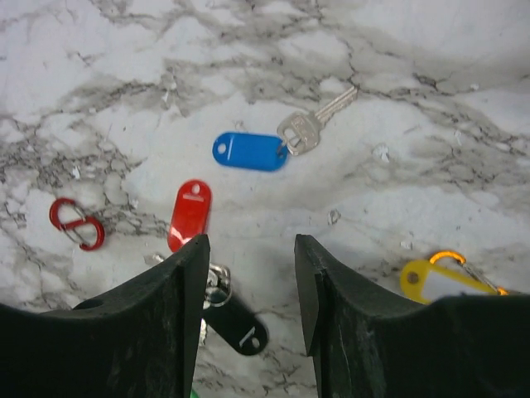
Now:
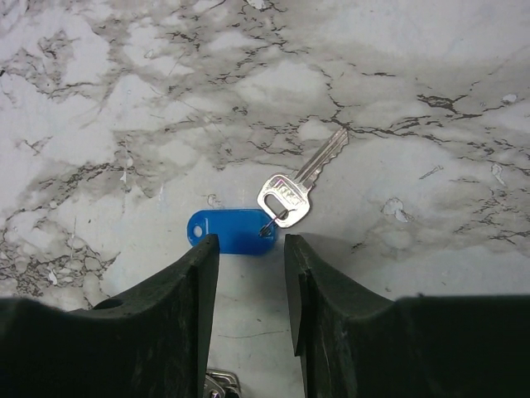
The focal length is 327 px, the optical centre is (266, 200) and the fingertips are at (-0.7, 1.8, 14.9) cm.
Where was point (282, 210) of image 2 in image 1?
[296, 141]
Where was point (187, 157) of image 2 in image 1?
[225, 90]
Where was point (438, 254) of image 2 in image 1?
[407, 188]
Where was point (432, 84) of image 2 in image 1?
[424, 67]
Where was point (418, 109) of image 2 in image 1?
[411, 83]
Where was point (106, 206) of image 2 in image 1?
[143, 119]
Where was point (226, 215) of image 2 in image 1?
[248, 138]
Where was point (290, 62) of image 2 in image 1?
[324, 33]
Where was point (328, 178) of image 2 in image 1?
[336, 122]
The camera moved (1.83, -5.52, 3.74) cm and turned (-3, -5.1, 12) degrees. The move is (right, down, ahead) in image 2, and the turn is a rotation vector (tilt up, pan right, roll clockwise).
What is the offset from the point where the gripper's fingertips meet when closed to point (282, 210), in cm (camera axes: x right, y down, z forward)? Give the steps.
Same point in image 1: (296, 141)
Lens distortion: small
Corrected for the turn = (296, 141) rotated by (3, 5.1, -12) degrees = (311, 114)
Shift in y = 114 - 210 = -96 px
Pixels from centre = 114 - 200 = -86 px
Depth = (focal length * move down - pixels from centre * move ahead) / shift = (327 * (-5.52) - (-86) * 3.74) / (-96) = (-1805.04 - (-321.64)) / (-96) = -1483.4 / (-96) = 15.5 cm
Right of the camera = (x - centre x) * depth / focal length = (282 - 266) * 15.5 / 327 = 0.8 cm
Down from the camera = (y - centre y) * depth / focal length = (210 - 200) * 15.5 / 327 = 0.5 cm
From the fingertips = (right, down, depth) - fingertips = (0.8, 0.5, 15.5) - (-0.7, 1.8, 14.9) = (1.5, -1.3, 0.6) cm
Between the fingers? maybe
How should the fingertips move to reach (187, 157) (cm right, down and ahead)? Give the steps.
Same point in image 1: (225, 90)
Lens distortion: small
Corrected for the turn = (225, 90) rotated by (3, 5.1, -12) degrees = (230, 80)
Shift in y = 80 - 157 = -77 px
Pixels from centre = 80 - 200 = -120 px
Depth = (focal length * move down - pixels from centre * move ahead) / shift = (327 * (-5.52) - (-120) * 3.74) / (-77) = (-1805.04 - (-448.8)) / (-77) = -1356.24 / (-77) = 17.6 cm
Right of the camera = (x - centre x) * depth / focal length = (187 - 266) * 17.6 / 327 = -4.3 cm
Down from the camera = (y - centre y) * depth / focal length = (157 - 200) * 17.6 / 327 = -2.3 cm
From the fingertips = (right, down, depth) - fingertips = (-4.3, -2.3, 17.6) - (-0.7, 1.8, 14.9) = (-3.6, -4.1, 2.7) cm
Between the fingers? no
